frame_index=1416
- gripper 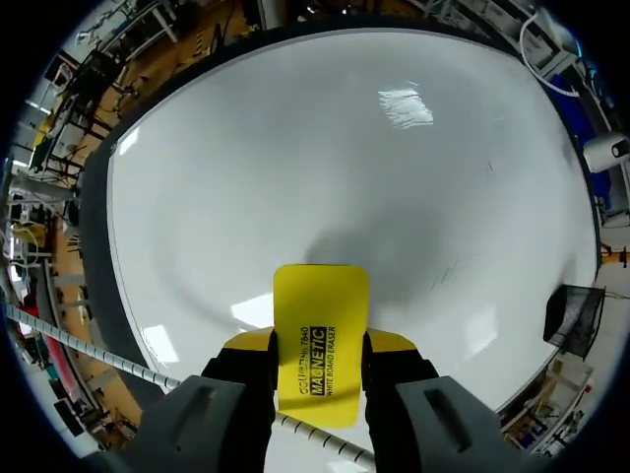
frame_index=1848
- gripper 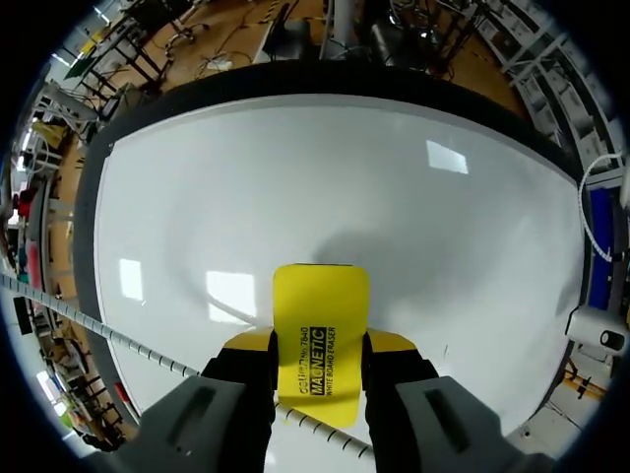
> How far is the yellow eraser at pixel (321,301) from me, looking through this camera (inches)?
3.7 inches
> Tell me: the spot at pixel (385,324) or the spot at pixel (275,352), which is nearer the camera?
the spot at pixel (275,352)
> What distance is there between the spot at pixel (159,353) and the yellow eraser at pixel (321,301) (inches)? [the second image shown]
8.7 inches
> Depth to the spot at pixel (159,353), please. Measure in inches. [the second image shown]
6.2 inches
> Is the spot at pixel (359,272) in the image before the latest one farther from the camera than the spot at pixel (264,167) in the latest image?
no
